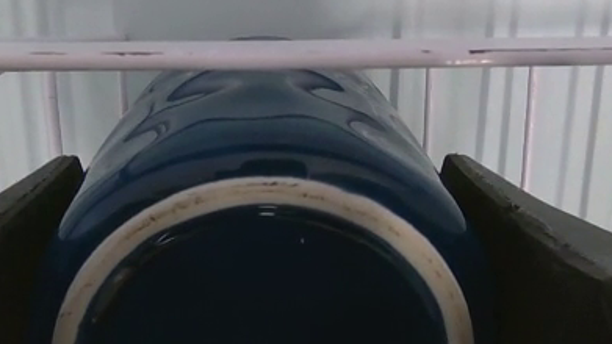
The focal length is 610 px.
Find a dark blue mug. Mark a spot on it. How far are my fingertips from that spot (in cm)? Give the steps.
Where the fingertips would meet: at (265, 171), depth ≈ 14.9 cm
Dark blue mug: at (262, 296), depth ≈ 9.0 cm
Forward = object depth - fingertip depth = 9.0 - 14.9 = -5.9 cm
Right of the fingertips ≈ 0.0 cm
Down from the fingertips ≈ 1.2 cm
Total distance = √(forward² + right² + down²) = √((-5.9)² + 0.0² + 1.2²) = 6.0 cm
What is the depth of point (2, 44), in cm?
18.7
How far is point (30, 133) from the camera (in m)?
0.195
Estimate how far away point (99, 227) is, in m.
0.091
